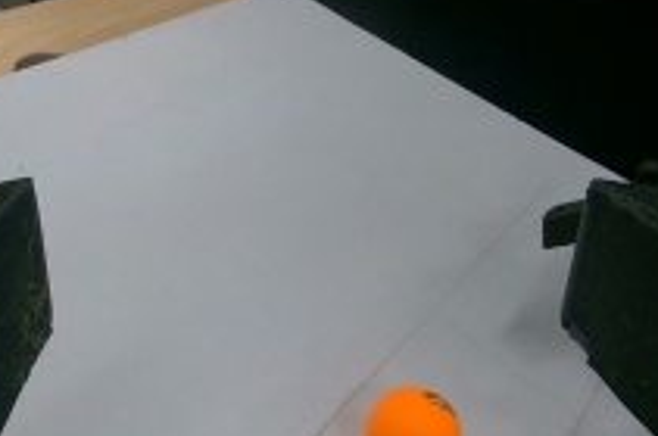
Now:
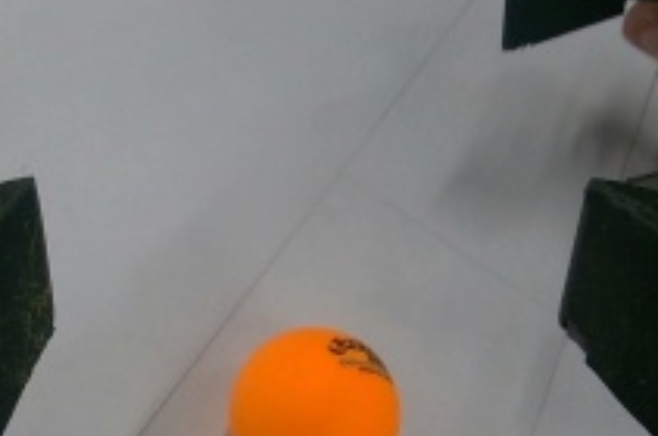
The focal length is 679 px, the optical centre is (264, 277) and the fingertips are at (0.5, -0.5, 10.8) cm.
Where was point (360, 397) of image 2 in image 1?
[439, 421]
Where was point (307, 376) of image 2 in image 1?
[409, 408]
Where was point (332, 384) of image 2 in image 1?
[423, 413]
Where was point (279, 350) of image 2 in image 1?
[394, 397]
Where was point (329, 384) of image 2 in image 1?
[421, 412]
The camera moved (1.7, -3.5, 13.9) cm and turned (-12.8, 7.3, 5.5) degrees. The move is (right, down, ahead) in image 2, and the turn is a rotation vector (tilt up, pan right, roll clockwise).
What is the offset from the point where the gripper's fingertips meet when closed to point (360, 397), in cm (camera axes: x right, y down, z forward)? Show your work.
In image 1: (439, 421)
Lens distortion: small
Corrected for the turn = (439, 421) rotated by (12.8, -7.3, -5.5) degrees = (352, 253)
Disparity in y = 253 - 397 = -144 px
Pixels from centre = 253 - 277 = -24 px
Depth = (focal length × move down - pixels from centre × move ahead) / disparity = (679 × (-3.5) - (-24) × 13.9) / (-144) = (-2376.5 - (-333.6)) / (-144) = -2042.9 / (-144) = 14.2 cm
Right of the camera = (x - centre x) × depth / focal length = (360 - 264) × 14.2 / 679 = 2.0 cm
Down from the camera = (y - centre y) × depth / focal length = (397 - 277) × 14.2 / 679 = 2.5 cm
Offset = (right, down, depth) - fingertips = (2.0, 2.5, 14.2) - (0.5, -0.5, 10.8) = (1.5, 3.0, 3.4) cm
Is that point where the fingertips would close? no
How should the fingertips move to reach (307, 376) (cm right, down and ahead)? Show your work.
In image 1: (409, 408)
Lens distortion: small
Corrected for the turn = (409, 408) rotated by (12.8, -7.3, -5.5) degrees = (323, 244)
Disparity in y = 244 - 376 = -132 px
Pixels from centre = 244 - 277 = -33 px
Depth = (focal length × move down - pixels from centre × move ahead) / disparity = (679 × (-3.5) - (-33) × 13.9) / (-132) = (-2376.5 - (-458.7)) / (-132) = -1917.8 / (-132) = 14.5 cm
Right of the camera = (x - centre x) × depth / focal length = (307 - 264) × 14.5 / 679 = 0.9 cm
Down from the camera = (y - centre y) × depth / focal length = (376 - 277) × 14.5 / 679 = 2.1 cm
Offset = (right, down, depth) - fingertips = (0.9, 2.1, 14.5) - (0.5, -0.5, 10.8) = (0.4, 2.6, 3.7) cm
Is that point where the fingertips would close? no
